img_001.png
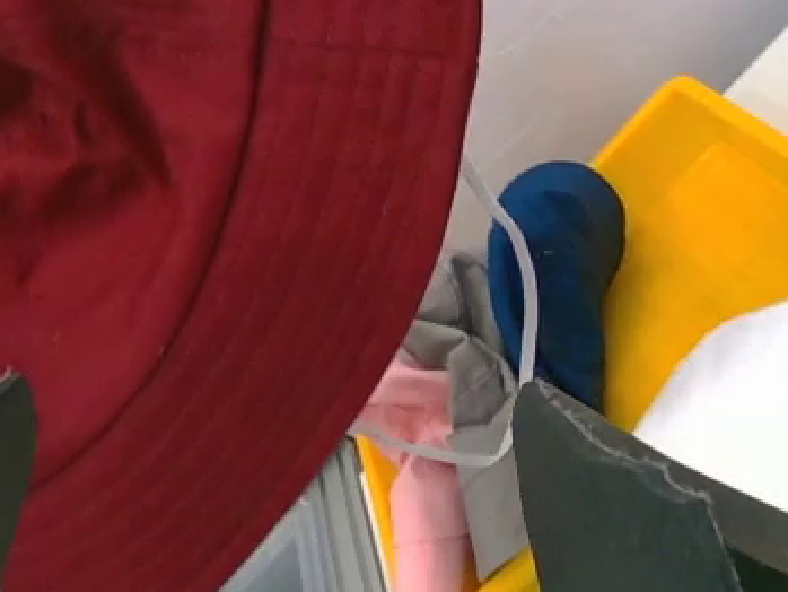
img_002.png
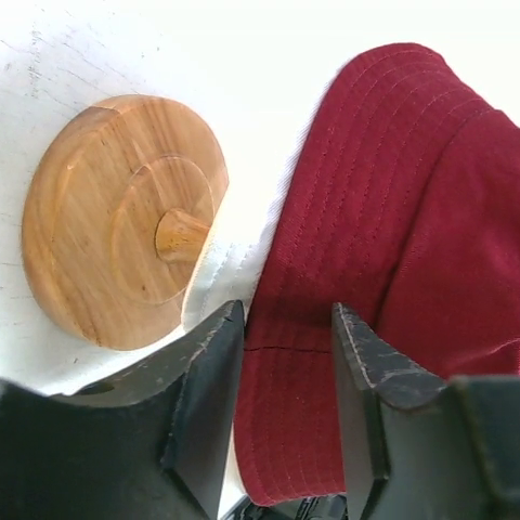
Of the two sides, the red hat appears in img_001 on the left.
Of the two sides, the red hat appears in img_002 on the right.
